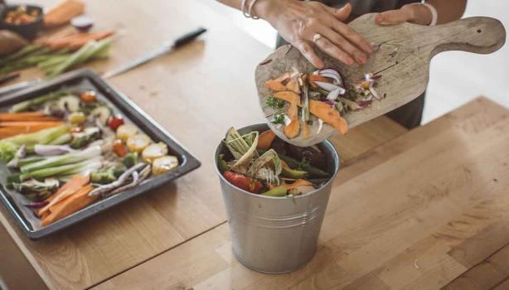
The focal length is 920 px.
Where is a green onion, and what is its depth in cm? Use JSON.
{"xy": [63, 159], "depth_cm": 164.9}
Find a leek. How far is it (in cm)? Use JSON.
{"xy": [64, 169], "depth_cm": 162.8}
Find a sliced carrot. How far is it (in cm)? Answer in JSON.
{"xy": [70, 205], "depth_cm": 153.2}
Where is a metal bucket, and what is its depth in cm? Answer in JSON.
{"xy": [275, 219], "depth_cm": 135.4}
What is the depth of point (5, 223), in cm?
153.3
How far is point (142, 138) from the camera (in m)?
1.683
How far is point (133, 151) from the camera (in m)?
1.666
